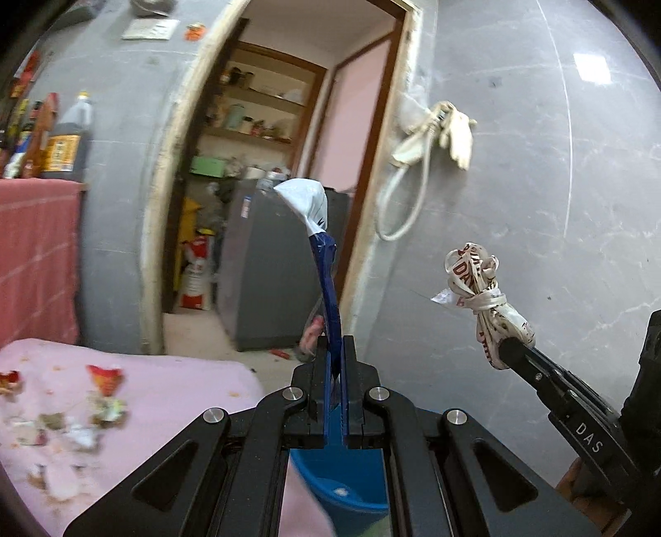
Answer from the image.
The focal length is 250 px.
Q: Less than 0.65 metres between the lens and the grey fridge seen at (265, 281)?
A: No
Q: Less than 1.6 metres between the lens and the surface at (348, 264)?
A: Yes
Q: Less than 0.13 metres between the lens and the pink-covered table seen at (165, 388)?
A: No
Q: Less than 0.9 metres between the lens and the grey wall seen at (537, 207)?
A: Yes
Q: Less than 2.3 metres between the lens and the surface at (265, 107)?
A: Yes
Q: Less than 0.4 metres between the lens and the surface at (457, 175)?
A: No
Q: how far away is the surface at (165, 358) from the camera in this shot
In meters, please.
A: I'd say 0.303 metres.
